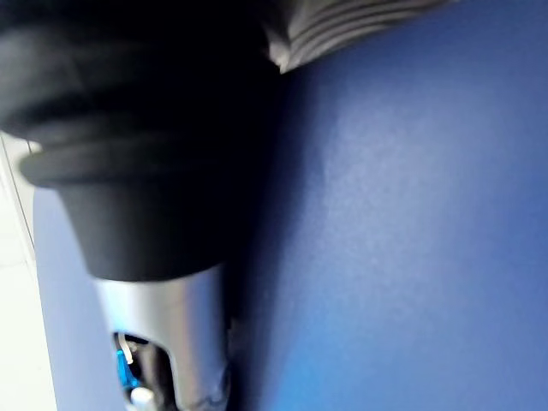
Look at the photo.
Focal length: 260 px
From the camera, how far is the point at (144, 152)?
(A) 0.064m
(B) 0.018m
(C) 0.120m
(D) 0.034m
(A) 0.064m
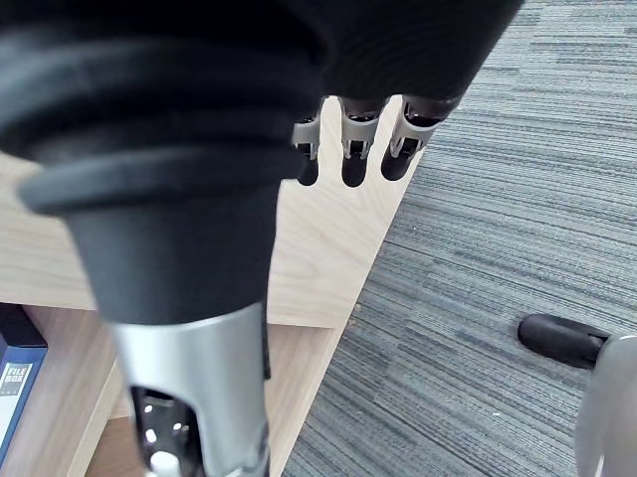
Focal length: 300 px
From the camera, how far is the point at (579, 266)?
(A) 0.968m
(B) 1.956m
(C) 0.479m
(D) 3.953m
(C) 0.479m
